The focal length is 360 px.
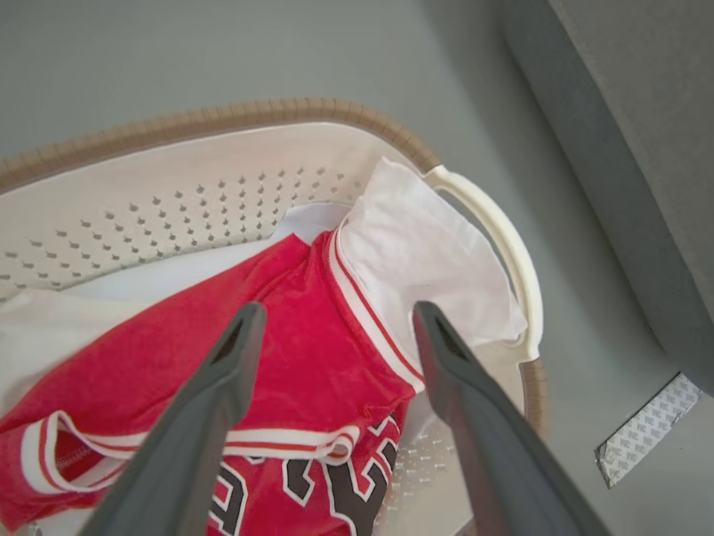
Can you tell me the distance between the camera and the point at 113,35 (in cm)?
31.8

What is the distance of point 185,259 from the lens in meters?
0.251

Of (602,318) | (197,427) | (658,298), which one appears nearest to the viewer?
(197,427)

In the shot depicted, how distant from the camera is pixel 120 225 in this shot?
0.638ft

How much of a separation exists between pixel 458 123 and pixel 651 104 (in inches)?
7.00

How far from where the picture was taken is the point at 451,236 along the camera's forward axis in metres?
0.209

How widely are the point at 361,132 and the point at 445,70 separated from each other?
0.310m

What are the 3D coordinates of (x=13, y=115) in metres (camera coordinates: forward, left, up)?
(0.271, 0.281, 0.126)

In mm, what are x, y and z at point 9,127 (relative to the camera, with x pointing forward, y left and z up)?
(267, 281, 115)

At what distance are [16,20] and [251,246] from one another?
302 millimetres

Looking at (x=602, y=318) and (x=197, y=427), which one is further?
(x=602, y=318)

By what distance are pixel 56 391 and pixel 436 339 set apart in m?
0.203

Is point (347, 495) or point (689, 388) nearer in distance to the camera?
point (347, 495)

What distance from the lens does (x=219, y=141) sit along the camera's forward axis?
0.180 m

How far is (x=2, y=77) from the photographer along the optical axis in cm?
27.5

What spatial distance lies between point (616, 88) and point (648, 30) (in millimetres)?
46

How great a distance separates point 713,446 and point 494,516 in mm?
574

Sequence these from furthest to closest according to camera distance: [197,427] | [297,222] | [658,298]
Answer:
[658,298], [297,222], [197,427]

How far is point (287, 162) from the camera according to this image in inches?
8.40

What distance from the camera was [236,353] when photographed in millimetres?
83

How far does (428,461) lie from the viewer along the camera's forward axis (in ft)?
0.729

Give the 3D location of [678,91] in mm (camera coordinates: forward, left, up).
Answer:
(292, -250, 138)

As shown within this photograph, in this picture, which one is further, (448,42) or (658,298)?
(448,42)
